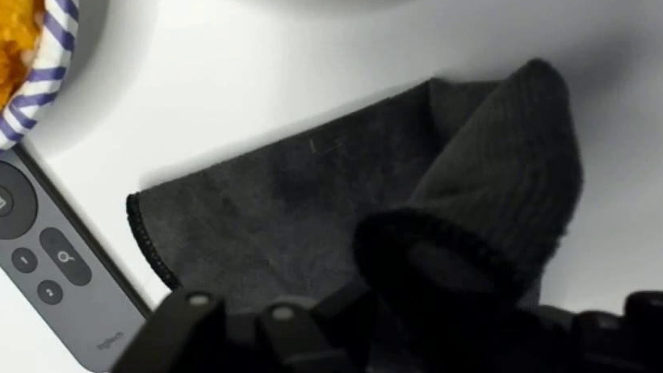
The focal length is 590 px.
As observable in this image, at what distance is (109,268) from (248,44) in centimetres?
12.4

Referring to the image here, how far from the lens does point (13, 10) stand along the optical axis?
0.23 meters

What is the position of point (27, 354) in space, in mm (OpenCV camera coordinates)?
(-160, 88, 292)

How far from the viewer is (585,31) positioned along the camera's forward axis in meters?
0.25

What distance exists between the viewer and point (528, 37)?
0.814 ft

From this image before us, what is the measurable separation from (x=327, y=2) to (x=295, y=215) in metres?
0.09

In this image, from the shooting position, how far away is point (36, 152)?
26.9 cm

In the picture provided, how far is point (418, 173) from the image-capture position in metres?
0.25

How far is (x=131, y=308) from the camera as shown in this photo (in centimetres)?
27.8

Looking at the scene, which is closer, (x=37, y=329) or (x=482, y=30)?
(x=482, y=30)

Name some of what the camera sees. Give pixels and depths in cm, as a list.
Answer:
- cloth (277, 199): 26.4 cm
- grey remote (42, 263): 27.4 cm

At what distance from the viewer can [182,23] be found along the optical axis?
0.825 feet

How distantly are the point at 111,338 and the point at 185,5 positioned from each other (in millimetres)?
163

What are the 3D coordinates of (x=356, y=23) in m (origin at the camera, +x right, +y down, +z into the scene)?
(0.010, -0.067, 0.250)

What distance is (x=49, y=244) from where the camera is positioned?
27.2 centimetres

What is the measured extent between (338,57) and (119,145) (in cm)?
10.7
